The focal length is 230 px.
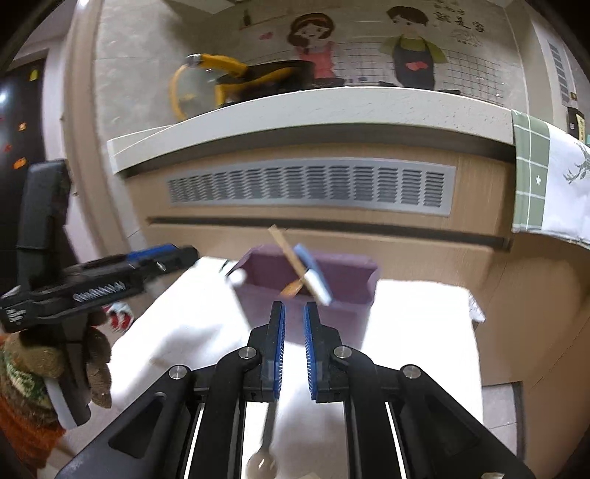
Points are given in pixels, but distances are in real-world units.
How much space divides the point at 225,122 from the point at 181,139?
11.1cm

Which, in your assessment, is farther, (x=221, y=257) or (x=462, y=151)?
(x=221, y=257)

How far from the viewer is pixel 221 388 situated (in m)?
0.06

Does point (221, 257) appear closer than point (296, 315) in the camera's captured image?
No

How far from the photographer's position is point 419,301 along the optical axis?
1.095 feet

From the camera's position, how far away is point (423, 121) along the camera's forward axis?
22.4cm

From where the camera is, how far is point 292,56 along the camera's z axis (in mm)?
661

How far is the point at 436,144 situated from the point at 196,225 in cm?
51.2

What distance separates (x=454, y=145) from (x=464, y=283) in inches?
9.79

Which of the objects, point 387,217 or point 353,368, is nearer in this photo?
point 353,368

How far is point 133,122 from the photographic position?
48.6cm

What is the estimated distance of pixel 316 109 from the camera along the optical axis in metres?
0.27

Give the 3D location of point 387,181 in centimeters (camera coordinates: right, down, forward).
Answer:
(14.0, -10.3, 30.9)

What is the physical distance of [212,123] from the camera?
1.069 feet

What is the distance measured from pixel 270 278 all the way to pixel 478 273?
14.78 inches

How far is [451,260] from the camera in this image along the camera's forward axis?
1.074 feet

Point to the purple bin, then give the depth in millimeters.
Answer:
[333, 280], 303 millimeters

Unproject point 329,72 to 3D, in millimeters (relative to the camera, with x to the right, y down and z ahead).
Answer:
(135, -678, 662)
